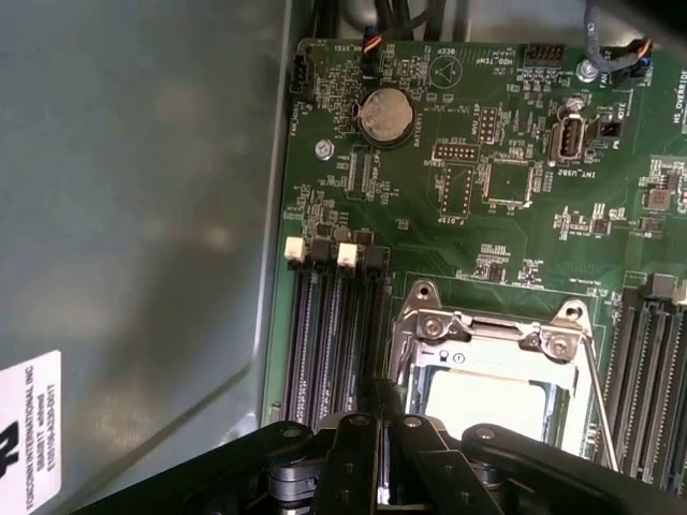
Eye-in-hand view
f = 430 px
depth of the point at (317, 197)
Approximately 17.5 cm
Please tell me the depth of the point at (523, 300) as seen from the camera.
Approximately 16.2 cm
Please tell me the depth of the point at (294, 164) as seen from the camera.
Approximately 17.6 cm
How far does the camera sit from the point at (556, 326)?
Approximately 15.6 cm
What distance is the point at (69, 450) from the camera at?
Approximately 8.5 cm
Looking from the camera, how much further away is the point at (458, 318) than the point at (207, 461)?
Approximately 6.8 cm
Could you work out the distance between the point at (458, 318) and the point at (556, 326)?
Approximately 3.5 cm
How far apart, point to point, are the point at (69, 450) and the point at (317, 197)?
Approximately 11.9 cm
